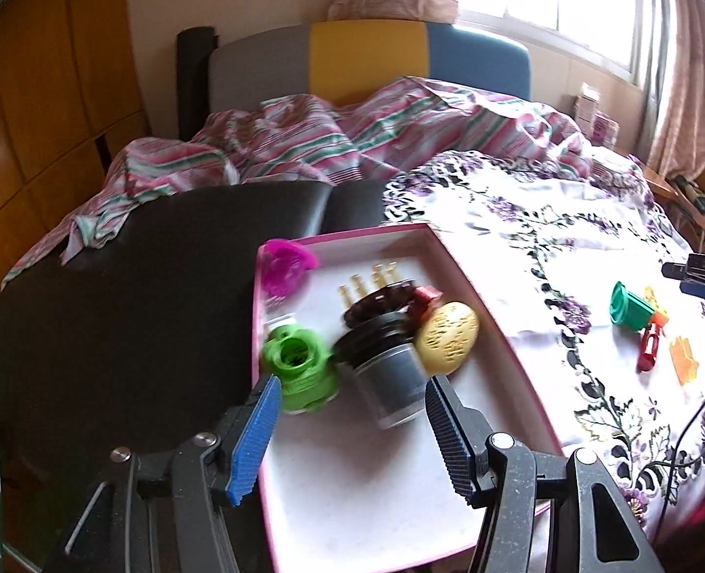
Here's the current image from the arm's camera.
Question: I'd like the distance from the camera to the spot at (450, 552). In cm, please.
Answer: The spot at (450, 552) lies at roughly 11.0 centimetres from the camera.

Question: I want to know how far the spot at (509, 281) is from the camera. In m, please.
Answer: The spot at (509, 281) appears at a camera distance of 0.311 metres.

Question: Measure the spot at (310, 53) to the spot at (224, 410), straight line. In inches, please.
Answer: The spot at (310, 53) and the spot at (224, 410) are 39.4 inches apart.

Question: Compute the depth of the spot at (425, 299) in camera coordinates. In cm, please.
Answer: The spot at (425, 299) is at a depth of 22.6 centimetres.

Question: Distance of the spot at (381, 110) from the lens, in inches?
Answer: Looking through the camera, the spot at (381, 110) is about 26.1 inches away.

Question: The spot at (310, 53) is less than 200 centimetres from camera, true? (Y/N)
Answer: Y.

